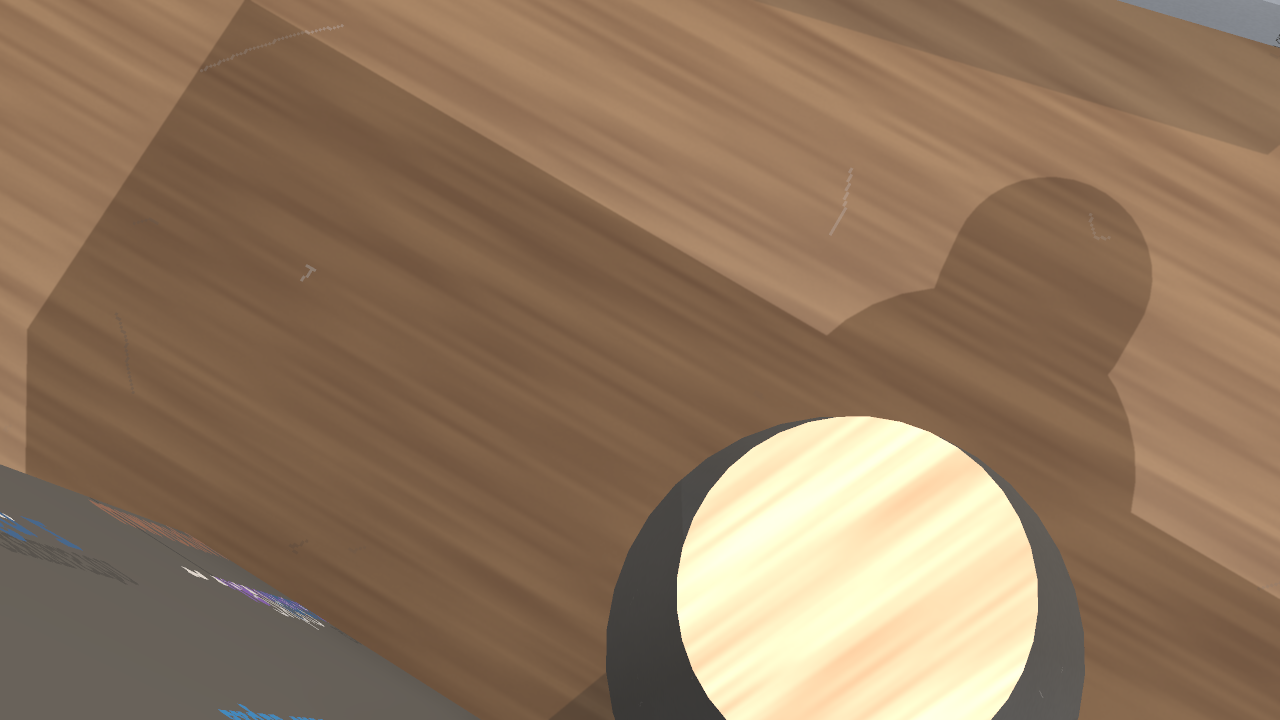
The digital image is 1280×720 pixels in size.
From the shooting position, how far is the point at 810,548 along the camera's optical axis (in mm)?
180

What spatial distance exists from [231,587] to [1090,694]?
0.525 ft

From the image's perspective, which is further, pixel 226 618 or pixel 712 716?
pixel 226 618

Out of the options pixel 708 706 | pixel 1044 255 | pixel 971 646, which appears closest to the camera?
pixel 971 646

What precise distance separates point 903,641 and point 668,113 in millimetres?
262

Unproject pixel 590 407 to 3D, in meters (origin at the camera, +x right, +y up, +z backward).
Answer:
(-0.010, -0.009, -0.419)

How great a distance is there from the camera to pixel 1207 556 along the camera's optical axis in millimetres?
405

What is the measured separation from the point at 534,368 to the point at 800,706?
0.248m

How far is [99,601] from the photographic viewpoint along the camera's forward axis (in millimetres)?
237

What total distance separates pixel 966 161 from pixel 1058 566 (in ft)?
0.555

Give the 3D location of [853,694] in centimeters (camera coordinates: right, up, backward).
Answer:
(1.8, -2.8, -17.8)

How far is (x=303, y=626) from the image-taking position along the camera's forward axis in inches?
14.58

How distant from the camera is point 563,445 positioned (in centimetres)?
41.8

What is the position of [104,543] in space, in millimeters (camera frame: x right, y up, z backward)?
(-75, -26, -302)

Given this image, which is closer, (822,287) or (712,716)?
(712,716)

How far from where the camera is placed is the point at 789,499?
181 millimetres

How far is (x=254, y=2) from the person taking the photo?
17.35 inches

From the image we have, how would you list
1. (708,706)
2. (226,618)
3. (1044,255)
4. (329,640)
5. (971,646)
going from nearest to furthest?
(971,646)
(708,706)
(226,618)
(329,640)
(1044,255)

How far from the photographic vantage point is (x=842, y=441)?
7.15 inches

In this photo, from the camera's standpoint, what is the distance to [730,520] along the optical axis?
181 mm

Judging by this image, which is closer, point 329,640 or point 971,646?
point 971,646

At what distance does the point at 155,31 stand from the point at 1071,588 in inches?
9.85
